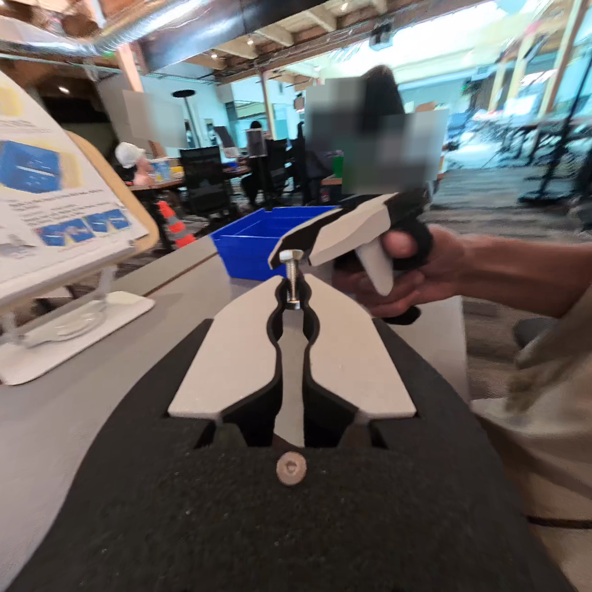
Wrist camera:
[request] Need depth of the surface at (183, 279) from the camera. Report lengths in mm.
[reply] 586 mm
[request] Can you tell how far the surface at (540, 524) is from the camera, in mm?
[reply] 202 mm
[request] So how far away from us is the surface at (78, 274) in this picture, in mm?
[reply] 367 mm
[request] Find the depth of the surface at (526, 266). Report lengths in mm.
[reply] 245 mm
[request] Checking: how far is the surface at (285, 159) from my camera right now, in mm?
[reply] 3747 mm
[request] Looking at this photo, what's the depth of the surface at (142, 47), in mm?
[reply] 4490 mm
